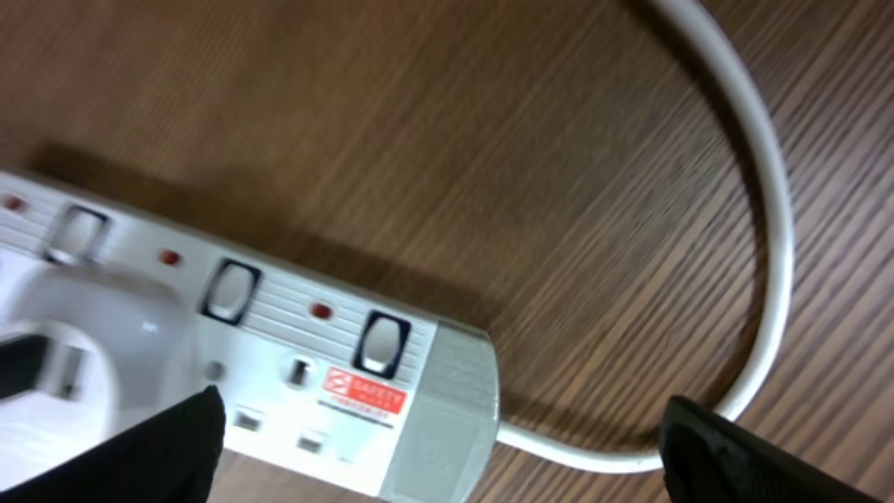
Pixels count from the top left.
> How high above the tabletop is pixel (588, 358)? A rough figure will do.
Roughly 0 centimeters
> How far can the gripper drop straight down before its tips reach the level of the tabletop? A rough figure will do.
Roughly 8 centimeters
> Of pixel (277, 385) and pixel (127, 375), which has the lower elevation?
Pixel (277, 385)
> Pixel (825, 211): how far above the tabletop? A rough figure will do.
Roughly 0 centimeters
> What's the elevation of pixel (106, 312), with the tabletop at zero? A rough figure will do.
Roughly 6 centimeters
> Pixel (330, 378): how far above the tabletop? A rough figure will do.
Roughly 3 centimeters
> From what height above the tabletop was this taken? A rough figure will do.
Roughly 17 centimeters
